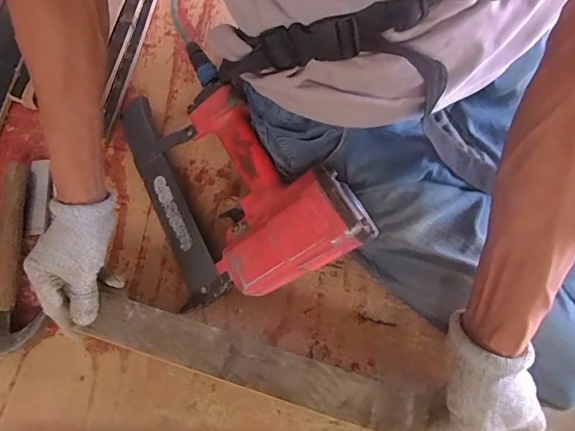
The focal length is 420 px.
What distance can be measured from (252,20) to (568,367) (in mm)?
477

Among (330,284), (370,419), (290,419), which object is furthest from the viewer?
(330,284)

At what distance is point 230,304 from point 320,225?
167 mm

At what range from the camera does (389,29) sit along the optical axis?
1.237 ft

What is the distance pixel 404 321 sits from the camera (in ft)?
1.73

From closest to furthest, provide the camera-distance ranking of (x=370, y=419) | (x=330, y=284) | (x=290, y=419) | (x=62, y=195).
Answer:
(x=62, y=195)
(x=370, y=419)
(x=290, y=419)
(x=330, y=284)

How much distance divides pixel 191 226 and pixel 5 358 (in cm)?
27.0

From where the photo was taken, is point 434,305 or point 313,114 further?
point 434,305

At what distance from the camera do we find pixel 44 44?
0.34 meters

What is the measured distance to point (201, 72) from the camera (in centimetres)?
53.4

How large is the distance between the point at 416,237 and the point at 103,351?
0.38 m

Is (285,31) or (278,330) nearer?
(285,31)

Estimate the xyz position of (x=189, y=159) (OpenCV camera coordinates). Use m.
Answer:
(-0.139, -0.078, 0.568)

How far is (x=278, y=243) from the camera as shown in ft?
1.41

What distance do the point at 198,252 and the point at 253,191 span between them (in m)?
0.10

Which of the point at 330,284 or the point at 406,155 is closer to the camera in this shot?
the point at 406,155

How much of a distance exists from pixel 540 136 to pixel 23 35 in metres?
0.43

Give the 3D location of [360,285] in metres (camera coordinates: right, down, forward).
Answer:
(0.086, 0.088, 0.536)

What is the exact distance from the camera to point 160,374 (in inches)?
18.53

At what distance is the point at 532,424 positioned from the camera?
398 mm

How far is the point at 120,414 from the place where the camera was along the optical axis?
450 mm

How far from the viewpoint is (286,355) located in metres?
0.44

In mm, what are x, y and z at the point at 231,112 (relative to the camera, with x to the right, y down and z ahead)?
(-69, -123, 492)
